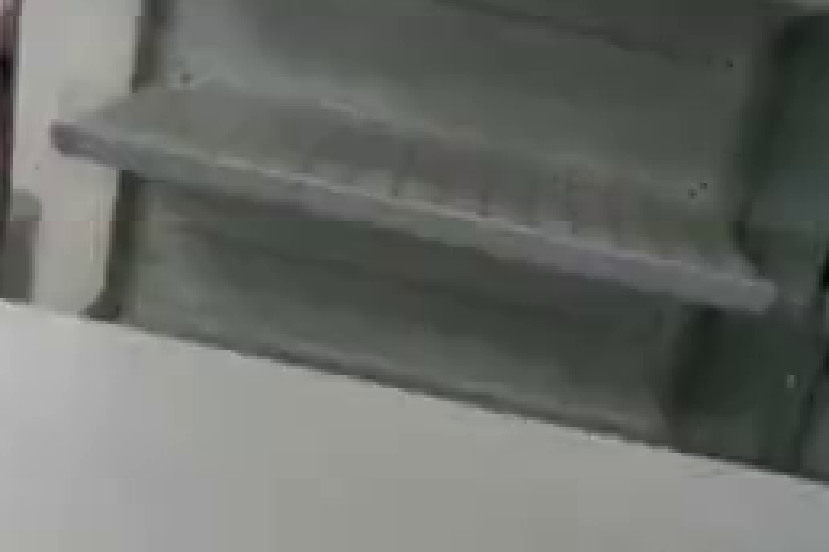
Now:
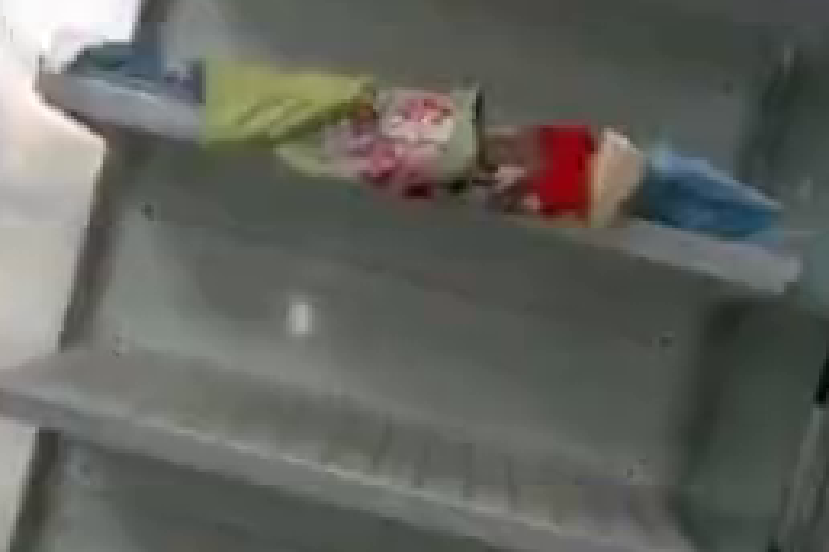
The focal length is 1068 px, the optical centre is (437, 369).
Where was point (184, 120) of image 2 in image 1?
out of view
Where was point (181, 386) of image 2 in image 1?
[254, 124]
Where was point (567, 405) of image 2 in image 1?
[630, 131]
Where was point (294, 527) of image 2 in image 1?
[368, 256]
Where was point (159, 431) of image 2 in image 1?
[238, 170]
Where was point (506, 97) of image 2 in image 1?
out of view
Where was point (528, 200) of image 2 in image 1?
out of view
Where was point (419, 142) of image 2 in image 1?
out of view
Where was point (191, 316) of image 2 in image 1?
[257, 51]
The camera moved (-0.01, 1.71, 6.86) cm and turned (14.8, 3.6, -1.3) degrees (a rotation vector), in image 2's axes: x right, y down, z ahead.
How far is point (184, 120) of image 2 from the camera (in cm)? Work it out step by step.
In image 1: out of view, so can't triangulate
Depth by eye ≈ 120.9 cm
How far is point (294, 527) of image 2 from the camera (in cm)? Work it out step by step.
In image 1: (368, 256)
Lens distortion: small
Without the rotation = (368, 256) rotated by (-14.8, -3.6, 1.3) degrees = (299, 531)
Parallax in x = 299 - 294 = 5 px, too small to triangulate
Depth by eye ≈ 157.6 cm
